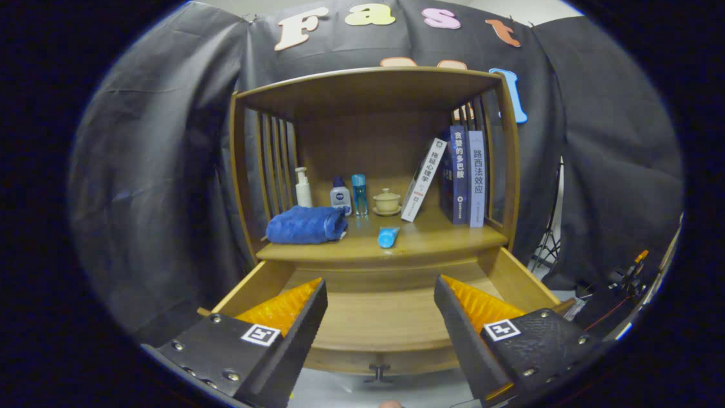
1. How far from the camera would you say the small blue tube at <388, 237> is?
39.6 centimeters.
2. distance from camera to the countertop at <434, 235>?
43.8 centimeters.
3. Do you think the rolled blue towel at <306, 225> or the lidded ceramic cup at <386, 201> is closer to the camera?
The rolled blue towel.
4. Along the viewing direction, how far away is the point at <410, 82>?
37.5 centimeters.
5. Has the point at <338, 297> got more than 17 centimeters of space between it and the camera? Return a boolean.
True
